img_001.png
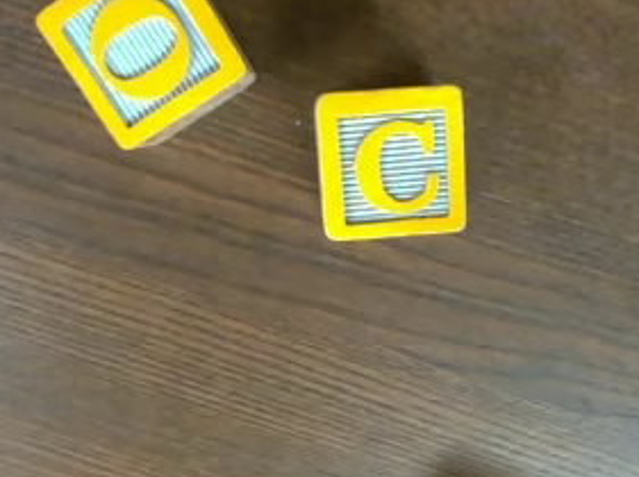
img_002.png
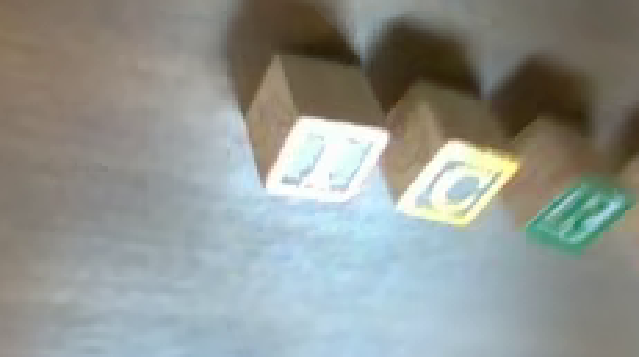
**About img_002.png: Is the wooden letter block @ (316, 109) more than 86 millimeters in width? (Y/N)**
N

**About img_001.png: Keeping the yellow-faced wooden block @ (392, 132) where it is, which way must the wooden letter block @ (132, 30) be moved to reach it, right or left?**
right

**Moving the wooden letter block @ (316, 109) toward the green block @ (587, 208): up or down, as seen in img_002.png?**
down

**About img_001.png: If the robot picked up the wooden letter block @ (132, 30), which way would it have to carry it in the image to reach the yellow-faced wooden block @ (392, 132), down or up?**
down

